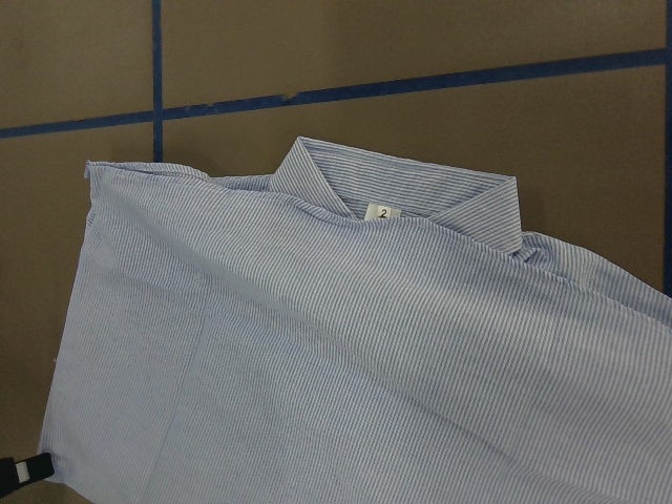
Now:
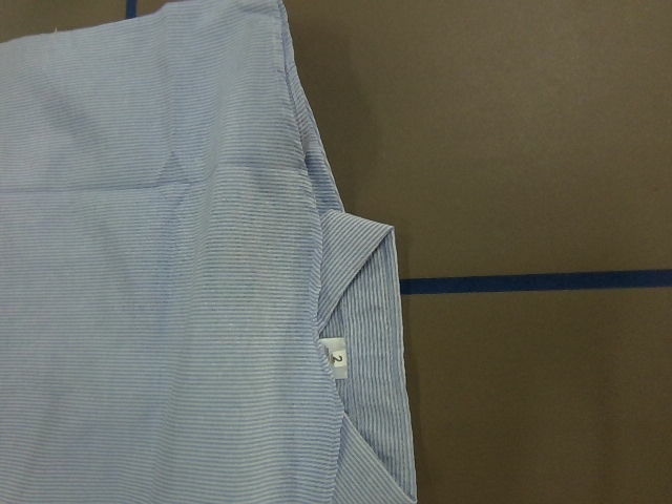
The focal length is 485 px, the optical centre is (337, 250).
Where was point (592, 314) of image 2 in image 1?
[545, 98]
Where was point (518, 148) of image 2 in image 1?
out of view
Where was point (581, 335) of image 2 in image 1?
[533, 117]
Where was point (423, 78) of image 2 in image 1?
out of view
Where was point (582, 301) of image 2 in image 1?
[537, 88]
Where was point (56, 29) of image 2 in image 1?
out of view
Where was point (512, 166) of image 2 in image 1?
out of view
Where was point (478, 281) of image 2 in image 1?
[449, 77]
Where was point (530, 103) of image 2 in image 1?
out of view
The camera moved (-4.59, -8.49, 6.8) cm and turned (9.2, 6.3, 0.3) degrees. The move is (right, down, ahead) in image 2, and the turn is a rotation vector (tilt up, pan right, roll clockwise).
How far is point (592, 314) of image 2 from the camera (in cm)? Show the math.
In image 1: (545, 98)
Lens distortion: small
Without the rotation = (545, 98) rotated by (-9.2, -6.3, -0.3) degrees = (478, 183)
Disparity in y = 183 - 314 = -131 px
Pixels from centre = 183 - 250 = -67 px
Depth = (focal length × move down - pixels from centre × move ahead) / disparity = (485 × (-8.49) - (-67) × 6.8) / (-131) = (-4117.65 - (-455.6)) / (-131) = -3662.05 / (-131) = 28.0 cm
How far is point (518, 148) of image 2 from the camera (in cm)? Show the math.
In image 1: out of view, so can't triangulate
Depth by eye ≈ 30.3 cm
